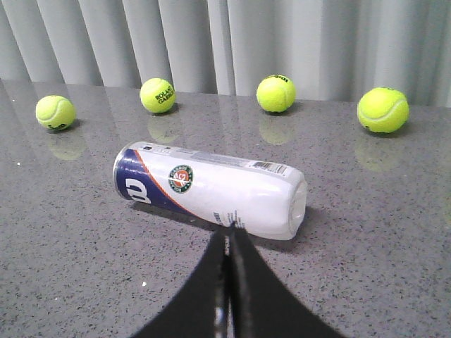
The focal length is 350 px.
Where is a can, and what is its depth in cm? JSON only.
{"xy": [220, 189], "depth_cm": 33.0}
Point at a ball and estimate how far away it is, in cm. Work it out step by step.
Location: (382, 108)
Endpoints: (382, 87), (382, 132)
Span in pixels = 132 - 87 = 45 px
Physical span: about 6.4 cm
Distance from the camera = focal length * physical span / span in pixels = 350 * 6.4 / 45 = 49.8 cm
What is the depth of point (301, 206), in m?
0.336
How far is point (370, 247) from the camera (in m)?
0.330
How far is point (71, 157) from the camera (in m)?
0.563
